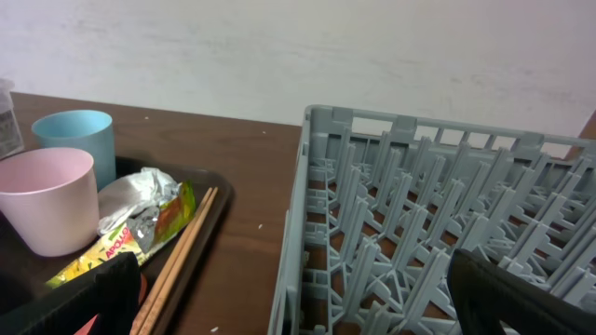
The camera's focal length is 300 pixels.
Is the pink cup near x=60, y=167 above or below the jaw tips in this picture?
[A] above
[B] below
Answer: [A] above
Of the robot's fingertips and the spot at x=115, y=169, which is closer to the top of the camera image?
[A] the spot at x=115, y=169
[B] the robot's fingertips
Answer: [A] the spot at x=115, y=169
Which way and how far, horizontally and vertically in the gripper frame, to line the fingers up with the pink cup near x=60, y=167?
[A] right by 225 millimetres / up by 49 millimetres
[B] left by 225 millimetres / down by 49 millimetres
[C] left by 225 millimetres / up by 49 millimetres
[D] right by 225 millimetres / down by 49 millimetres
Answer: [B] left by 225 millimetres / down by 49 millimetres
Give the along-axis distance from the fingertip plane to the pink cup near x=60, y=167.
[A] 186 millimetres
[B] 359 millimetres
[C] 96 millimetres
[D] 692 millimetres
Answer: [A] 186 millimetres
